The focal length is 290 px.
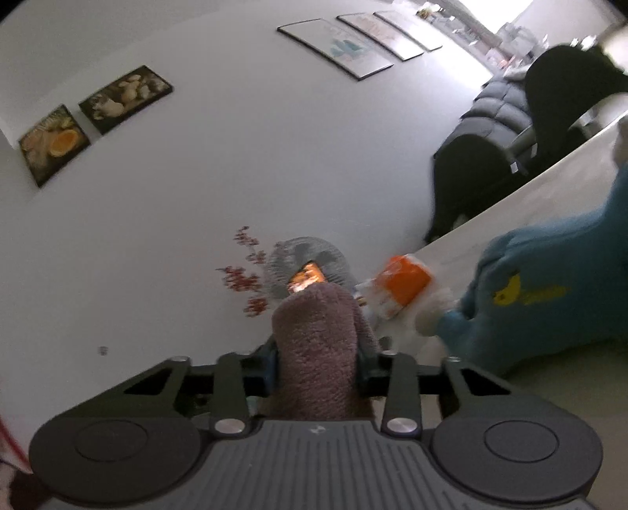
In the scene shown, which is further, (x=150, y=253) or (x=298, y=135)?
(x=298, y=135)

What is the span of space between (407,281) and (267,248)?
0.573 metres

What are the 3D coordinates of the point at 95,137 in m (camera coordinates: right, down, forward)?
(-0.933, -0.571, 0.876)

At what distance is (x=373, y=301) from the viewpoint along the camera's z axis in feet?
1.933

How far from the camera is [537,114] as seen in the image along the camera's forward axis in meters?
0.741

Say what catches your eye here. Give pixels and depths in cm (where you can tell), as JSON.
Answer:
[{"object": "towel", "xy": [318, 345]}, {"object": "orange tissue pack", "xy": [404, 283], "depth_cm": 56.3}, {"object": "lit phone", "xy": [306, 277]}, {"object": "fan", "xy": [306, 251], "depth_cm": 60.0}, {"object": "blue monkey plush", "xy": [550, 306]}, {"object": "pale table", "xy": [550, 196]}]

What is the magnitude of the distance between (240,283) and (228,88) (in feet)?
3.175

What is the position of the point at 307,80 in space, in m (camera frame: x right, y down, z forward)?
(-0.056, -1.042, 1.353)

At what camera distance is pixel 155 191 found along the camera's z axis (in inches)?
36.35

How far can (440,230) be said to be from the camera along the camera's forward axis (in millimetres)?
1221

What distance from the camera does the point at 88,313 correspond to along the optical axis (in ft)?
2.406

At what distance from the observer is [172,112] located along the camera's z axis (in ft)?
3.383

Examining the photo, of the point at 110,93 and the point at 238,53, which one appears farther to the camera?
the point at 238,53

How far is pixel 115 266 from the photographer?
80.9 cm

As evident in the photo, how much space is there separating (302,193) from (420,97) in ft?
4.234

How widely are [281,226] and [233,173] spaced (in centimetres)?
28.7

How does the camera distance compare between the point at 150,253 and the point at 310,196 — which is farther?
the point at 310,196

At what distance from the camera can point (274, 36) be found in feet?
4.651
